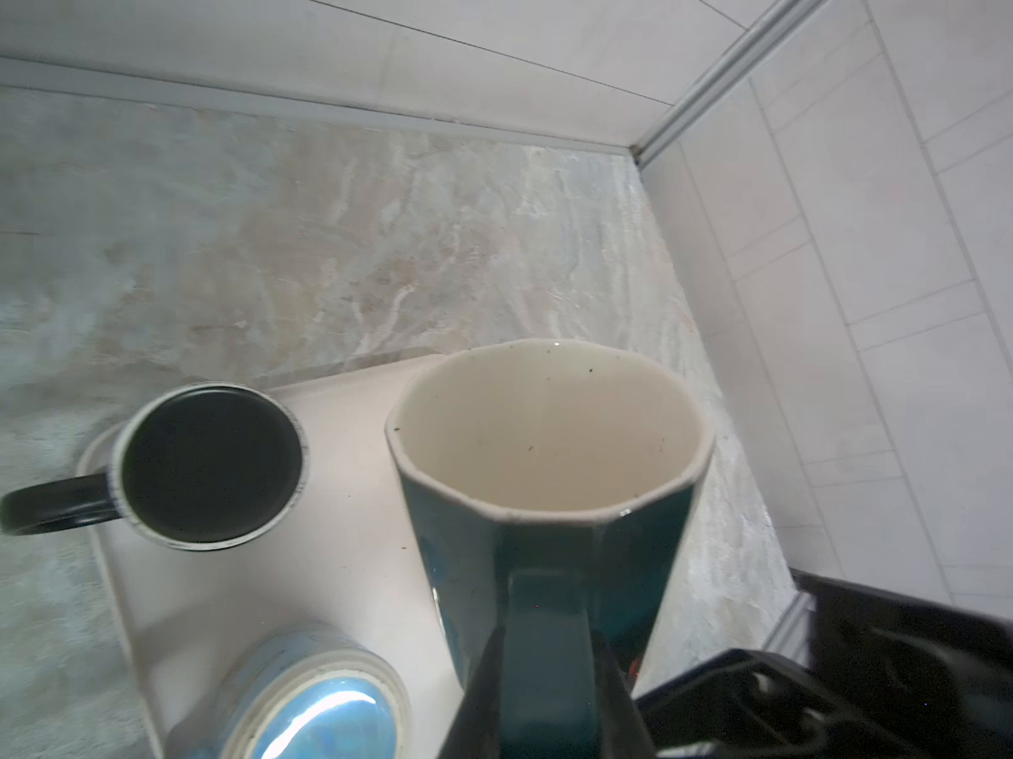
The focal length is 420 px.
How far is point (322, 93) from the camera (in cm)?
41.5
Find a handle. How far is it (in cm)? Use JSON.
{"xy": [550, 707], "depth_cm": 6.3}
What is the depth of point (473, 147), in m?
0.498
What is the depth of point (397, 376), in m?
0.373
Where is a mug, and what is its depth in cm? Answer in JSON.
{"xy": [204, 478], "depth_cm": 21.0}
